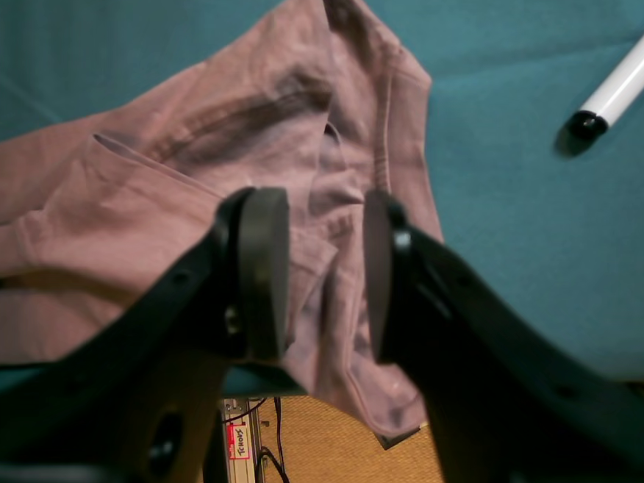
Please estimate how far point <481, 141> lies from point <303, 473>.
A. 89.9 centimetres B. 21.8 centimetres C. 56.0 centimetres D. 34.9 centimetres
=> A
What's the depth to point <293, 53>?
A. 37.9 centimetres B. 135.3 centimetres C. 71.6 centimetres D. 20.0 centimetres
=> D
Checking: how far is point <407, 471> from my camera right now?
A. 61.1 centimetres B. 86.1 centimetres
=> B
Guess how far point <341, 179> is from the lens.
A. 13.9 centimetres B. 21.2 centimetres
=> B
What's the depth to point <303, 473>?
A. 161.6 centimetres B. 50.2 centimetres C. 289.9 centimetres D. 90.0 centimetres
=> D
